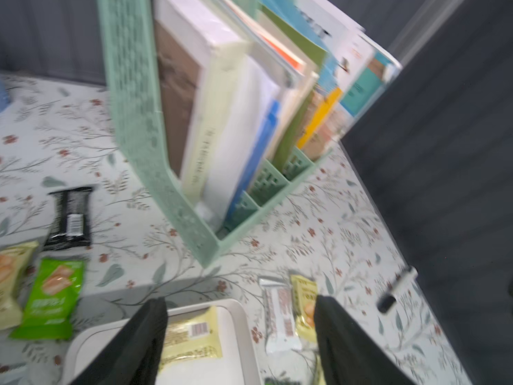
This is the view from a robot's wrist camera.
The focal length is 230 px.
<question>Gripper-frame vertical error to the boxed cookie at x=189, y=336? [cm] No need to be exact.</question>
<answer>20 down</answer>
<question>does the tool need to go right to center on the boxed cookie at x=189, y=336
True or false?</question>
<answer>false</answer>
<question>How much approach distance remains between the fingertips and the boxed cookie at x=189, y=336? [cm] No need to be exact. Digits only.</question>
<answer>11</answer>
